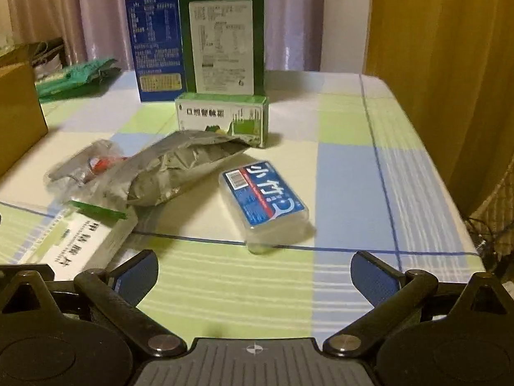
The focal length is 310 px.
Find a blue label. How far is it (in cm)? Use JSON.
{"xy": [264, 202], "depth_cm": 24.4}
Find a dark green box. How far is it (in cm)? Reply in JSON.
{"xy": [222, 38], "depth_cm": 39.8}
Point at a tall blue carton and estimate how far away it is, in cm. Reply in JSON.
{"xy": [156, 26], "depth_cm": 40.0}
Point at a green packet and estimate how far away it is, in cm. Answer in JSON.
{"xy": [77, 75], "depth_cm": 50.0}
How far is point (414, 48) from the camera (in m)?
0.514
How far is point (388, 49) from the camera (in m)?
0.526
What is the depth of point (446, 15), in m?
0.458
